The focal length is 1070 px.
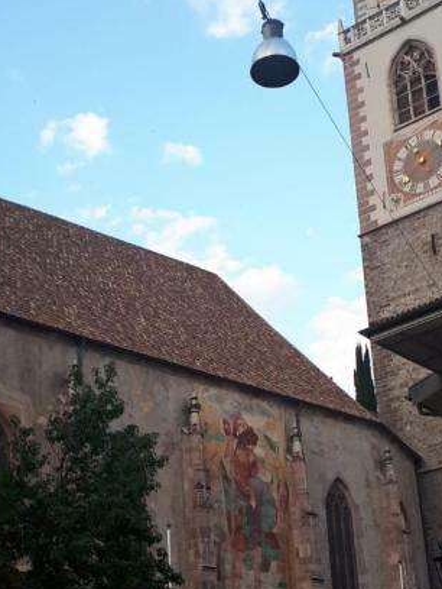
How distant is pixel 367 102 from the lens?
41954 mm

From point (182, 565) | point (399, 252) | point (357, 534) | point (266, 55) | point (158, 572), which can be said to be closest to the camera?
point (266, 55)

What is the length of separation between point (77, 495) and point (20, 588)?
6.83ft

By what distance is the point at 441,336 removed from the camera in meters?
16.5

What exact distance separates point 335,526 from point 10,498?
19.0 metres

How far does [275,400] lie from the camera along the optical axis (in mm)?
31750

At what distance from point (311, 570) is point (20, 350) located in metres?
10.2

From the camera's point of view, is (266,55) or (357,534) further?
(357,534)

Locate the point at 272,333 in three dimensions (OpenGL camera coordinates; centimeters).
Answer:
(179, -138, -3733)

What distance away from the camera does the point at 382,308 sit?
37718 mm

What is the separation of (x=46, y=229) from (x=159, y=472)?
30.3 ft

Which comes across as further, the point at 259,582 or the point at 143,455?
the point at 259,582

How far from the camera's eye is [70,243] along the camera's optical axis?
33.2 meters

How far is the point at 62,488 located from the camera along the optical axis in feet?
49.3

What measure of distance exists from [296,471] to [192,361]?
4.40 m

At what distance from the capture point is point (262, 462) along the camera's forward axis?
30.5 m

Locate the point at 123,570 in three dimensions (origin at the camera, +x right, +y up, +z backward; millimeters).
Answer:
(-1351, -3822, -14512)

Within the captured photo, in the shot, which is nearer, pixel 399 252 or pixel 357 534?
pixel 357 534

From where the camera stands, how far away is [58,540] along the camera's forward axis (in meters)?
14.2

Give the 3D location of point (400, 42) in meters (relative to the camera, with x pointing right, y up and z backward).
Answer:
(6.81, 9.47, -41.77)

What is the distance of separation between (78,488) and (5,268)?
573 inches

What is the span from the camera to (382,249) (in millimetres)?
38983

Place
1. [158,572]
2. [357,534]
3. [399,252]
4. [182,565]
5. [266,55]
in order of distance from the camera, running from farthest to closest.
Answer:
[399,252] → [357,534] → [182,565] → [158,572] → [266,55]
